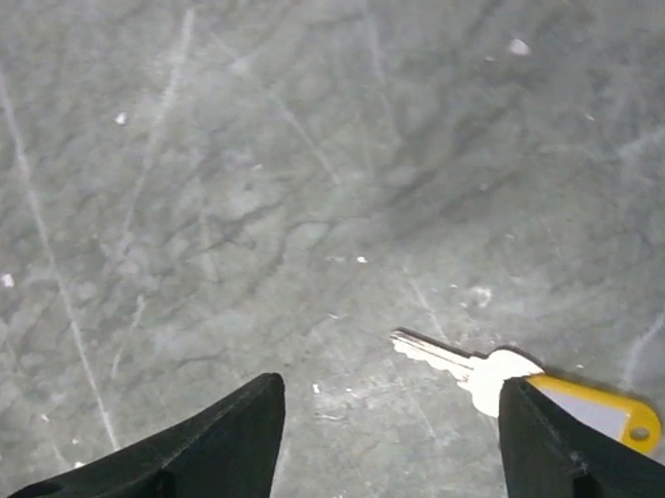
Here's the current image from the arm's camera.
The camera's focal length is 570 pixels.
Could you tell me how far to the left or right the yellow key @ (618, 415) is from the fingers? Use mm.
72 millimeters right

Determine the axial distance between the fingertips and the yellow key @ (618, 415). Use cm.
Roughly 1 centimeter

